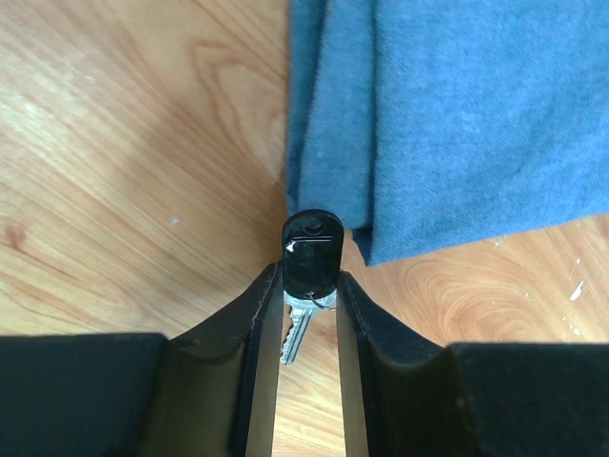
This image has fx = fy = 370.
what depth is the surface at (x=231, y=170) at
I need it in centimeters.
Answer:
12.7
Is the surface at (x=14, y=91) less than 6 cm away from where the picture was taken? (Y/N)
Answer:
N.
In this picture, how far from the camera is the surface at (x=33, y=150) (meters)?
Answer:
0.105
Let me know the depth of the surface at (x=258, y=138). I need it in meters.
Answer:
0.126
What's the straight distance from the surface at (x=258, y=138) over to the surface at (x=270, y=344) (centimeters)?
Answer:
6.7
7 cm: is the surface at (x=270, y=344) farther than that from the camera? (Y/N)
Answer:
Y.
